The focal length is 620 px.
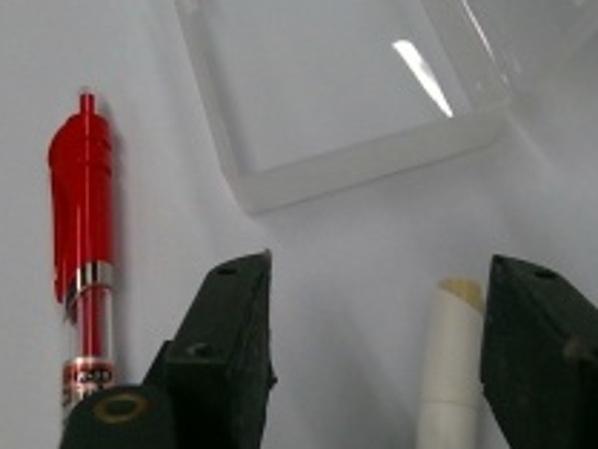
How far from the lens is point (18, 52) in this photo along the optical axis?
0.629ft

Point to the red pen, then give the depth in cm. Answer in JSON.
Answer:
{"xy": [84, 238], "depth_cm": 15.3}

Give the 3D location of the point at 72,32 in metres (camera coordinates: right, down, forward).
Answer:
(-0.068, -0.058, 0.193)

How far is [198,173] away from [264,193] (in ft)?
0.077

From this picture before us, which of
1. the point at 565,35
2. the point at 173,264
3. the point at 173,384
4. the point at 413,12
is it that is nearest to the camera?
the point at 173,384

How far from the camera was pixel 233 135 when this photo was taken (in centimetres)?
17.3

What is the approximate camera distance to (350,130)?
6.70 inches

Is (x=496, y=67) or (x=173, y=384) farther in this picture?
(x=496, y=67)

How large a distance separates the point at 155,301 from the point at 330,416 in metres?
0.051

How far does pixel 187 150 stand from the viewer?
172mm

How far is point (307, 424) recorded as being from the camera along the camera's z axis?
140 mm

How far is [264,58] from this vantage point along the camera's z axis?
0.183 m

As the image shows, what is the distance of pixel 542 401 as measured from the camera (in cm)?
7.6

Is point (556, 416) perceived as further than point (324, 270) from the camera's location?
No

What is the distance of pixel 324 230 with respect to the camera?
15.9 centimetres

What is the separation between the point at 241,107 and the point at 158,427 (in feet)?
0.407

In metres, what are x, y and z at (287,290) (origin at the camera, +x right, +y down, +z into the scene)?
(-0.003, 0.016, 0.153)
